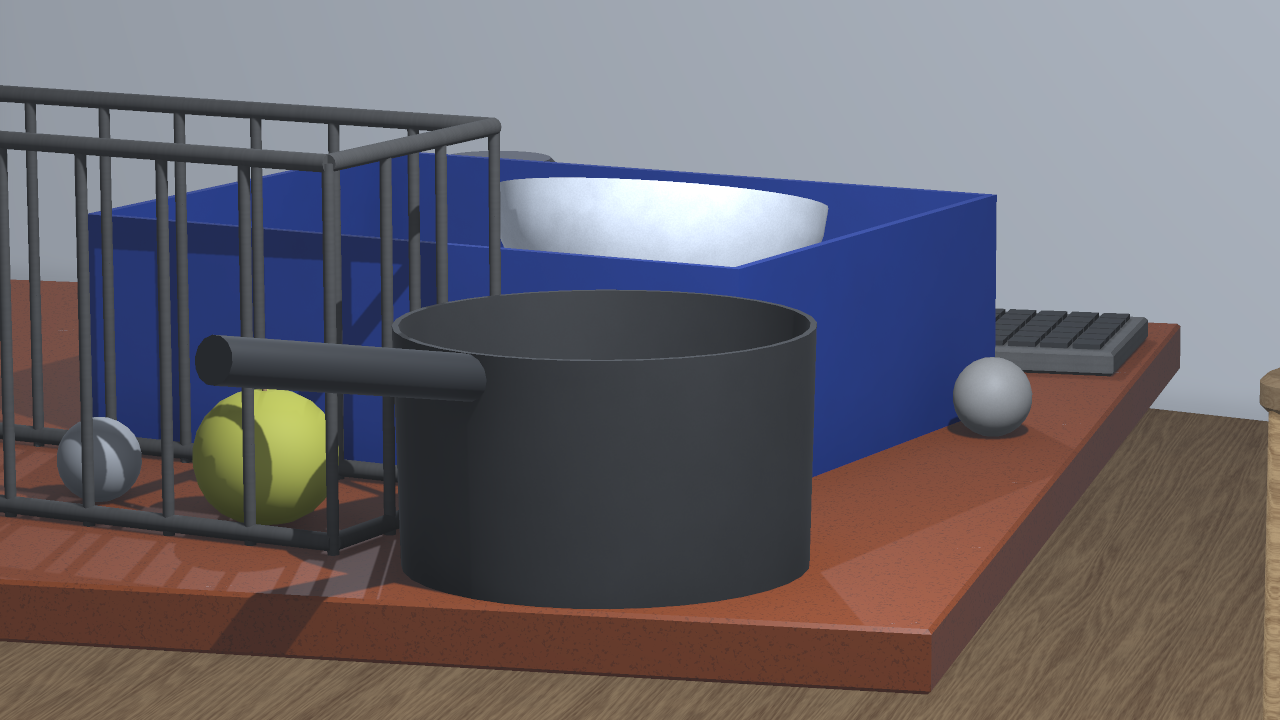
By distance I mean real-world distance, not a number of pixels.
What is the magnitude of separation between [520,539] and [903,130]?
13.718 ft

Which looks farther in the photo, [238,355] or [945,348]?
[945,348]

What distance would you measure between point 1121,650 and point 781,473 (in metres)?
2.698

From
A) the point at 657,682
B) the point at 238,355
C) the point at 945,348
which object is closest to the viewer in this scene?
the point at 238,355

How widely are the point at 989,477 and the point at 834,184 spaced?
275mm

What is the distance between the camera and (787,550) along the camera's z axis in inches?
85.85

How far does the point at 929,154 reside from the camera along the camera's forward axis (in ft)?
20.549

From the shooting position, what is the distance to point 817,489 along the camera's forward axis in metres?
2.398

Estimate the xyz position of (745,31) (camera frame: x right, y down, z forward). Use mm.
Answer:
(144, -447, 6394)

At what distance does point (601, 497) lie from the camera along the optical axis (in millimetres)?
2125

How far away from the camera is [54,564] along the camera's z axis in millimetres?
2231

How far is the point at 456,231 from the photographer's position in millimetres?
2768

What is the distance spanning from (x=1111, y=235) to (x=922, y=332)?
11.924 ft

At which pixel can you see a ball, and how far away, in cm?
[992, 396], 251.2 cm

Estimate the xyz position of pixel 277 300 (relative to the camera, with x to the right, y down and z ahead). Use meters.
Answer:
(-0.191, -0.031, 2.480)

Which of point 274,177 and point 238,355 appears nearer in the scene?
point 238,355

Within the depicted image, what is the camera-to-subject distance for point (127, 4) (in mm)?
6986

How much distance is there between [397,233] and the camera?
2789 millimetres
